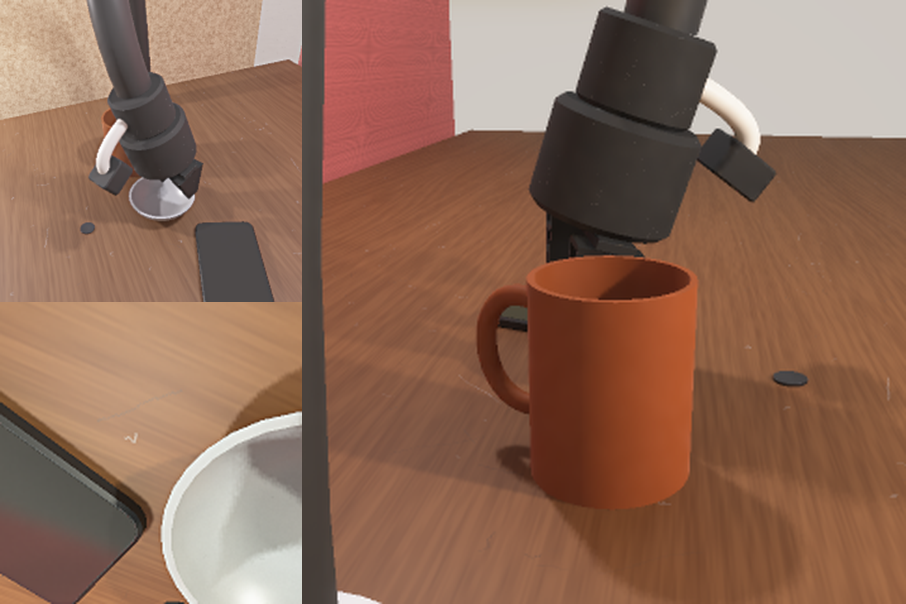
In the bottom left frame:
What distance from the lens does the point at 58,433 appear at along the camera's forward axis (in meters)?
0.138

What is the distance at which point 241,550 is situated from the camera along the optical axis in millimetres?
127

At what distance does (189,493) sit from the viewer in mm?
104

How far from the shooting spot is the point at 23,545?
0.159 metres

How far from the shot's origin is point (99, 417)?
0.425ft

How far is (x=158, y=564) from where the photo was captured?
0.152 m

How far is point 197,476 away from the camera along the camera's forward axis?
3.82 inches

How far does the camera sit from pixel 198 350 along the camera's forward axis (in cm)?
10.9

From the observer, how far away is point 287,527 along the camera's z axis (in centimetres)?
11.8
